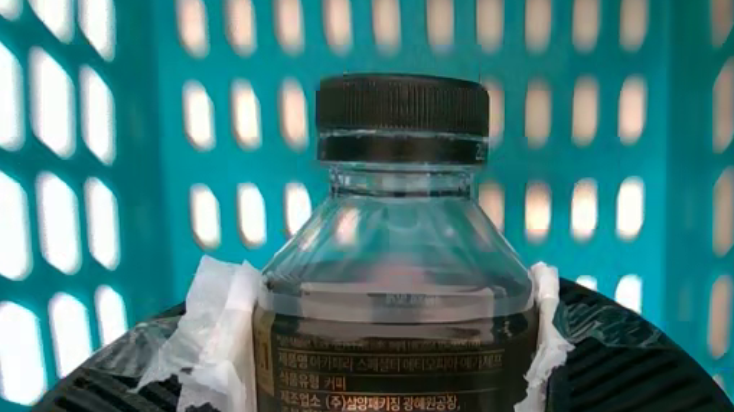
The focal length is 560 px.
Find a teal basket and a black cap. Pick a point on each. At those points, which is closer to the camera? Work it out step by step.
Teal basket: pixel (692, 121), depth ≈ 19.6 cm
Black cap: pixel (375, 117), depth ≈ 10.2 cm
Depths: 10.2 < 19.6
Closer: black cap
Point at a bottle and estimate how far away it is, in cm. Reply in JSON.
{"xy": [395, 320], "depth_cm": 9.6}
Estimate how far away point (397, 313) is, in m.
0.10
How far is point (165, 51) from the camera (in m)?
0.21
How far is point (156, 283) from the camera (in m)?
0.21
